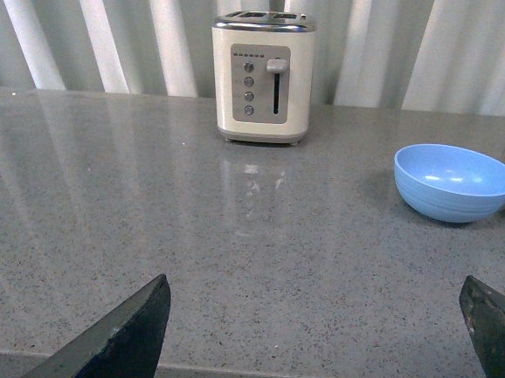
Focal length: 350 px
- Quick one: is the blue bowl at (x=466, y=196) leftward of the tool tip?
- no
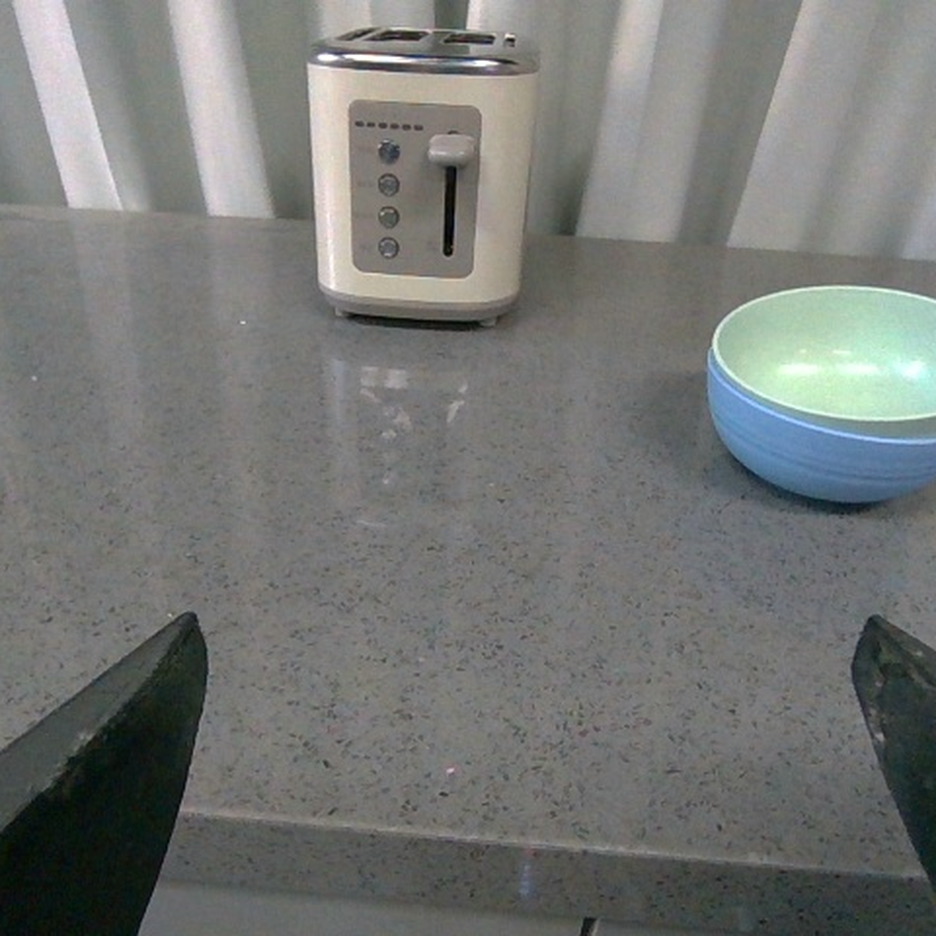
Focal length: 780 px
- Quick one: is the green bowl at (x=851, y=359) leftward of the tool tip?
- no
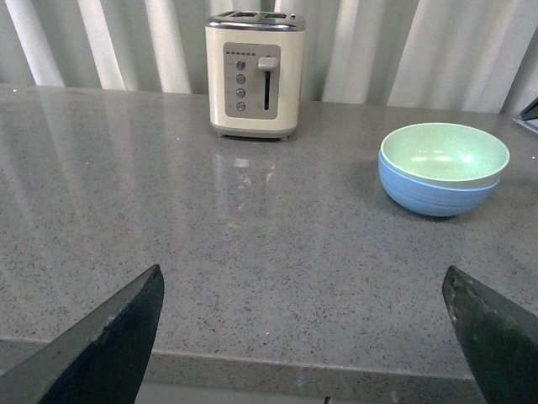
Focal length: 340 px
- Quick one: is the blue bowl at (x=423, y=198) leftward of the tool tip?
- no
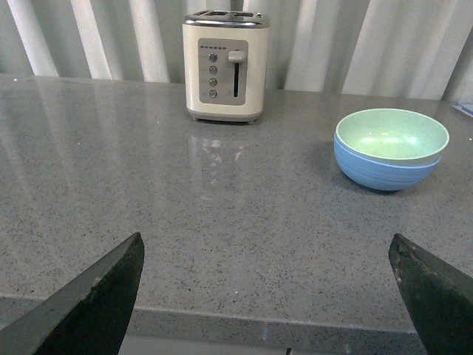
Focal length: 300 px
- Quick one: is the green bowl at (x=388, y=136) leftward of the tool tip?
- no
